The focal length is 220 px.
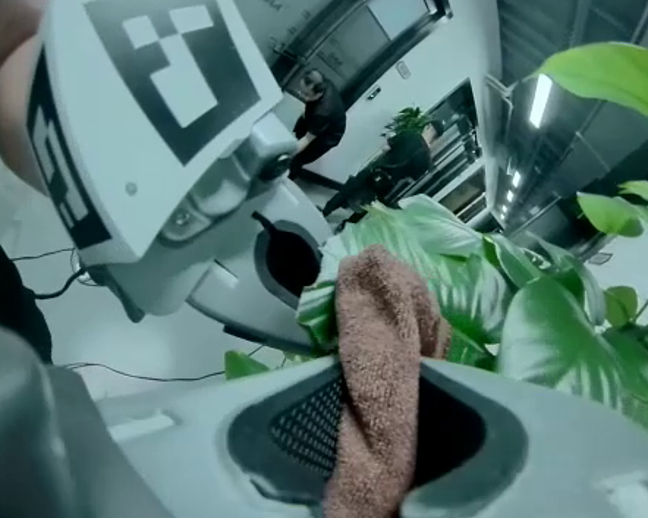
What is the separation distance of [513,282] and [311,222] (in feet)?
0.547

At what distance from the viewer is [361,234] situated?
0.557 feet

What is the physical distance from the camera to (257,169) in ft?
0.293

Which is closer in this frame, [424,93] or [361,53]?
[361,53]

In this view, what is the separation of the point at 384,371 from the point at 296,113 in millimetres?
2515

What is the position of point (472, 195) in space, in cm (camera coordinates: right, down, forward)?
(313.1, -136.1, 390.1)

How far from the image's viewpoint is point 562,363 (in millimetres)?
56

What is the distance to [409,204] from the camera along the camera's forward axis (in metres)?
0.257

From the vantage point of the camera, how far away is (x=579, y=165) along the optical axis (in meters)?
1.436

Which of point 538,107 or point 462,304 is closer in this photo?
point 462,304

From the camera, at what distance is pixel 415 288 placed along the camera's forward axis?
93 mm

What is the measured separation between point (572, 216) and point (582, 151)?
972mm

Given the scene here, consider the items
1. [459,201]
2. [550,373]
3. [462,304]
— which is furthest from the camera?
[459,201]

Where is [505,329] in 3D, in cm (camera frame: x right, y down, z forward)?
(8.3, 3.6, 8.0)

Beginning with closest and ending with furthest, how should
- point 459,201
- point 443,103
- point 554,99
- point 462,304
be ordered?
point 462,304
point 554,99
point 443,103
point 459,201

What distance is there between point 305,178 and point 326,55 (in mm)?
1537

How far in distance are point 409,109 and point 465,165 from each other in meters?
2.516

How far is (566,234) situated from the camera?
6.083ft

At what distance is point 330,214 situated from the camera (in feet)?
8.826

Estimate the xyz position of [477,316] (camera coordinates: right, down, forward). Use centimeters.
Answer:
(10.0, 4.1, 12.2)

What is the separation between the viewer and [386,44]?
160.2cm

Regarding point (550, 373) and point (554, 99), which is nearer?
point (550, 373)
